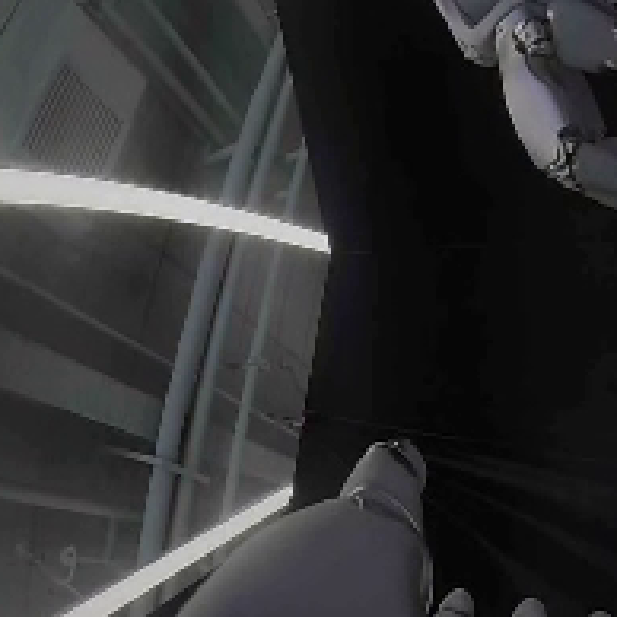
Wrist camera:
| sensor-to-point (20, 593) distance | 187 centimeters. |
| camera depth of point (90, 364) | 223 centimeters. |
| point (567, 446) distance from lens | 103 centimeters. |
